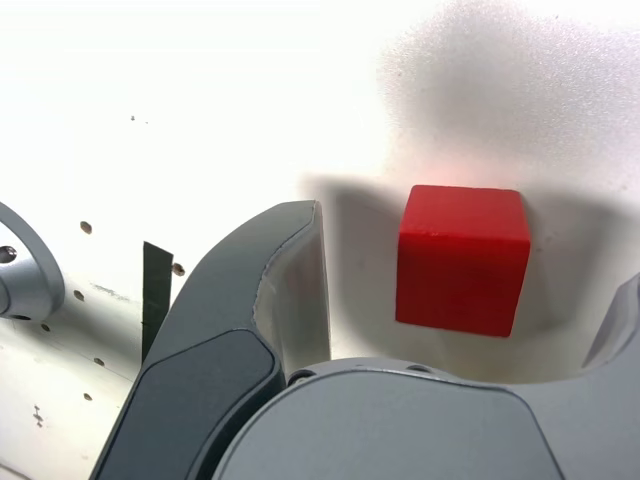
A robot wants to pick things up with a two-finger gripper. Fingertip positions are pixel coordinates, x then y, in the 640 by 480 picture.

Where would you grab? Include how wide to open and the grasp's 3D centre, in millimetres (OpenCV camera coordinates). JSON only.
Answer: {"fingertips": [[379, 231], [544, 251]], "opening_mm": 61, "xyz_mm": [55, 0, 152]}

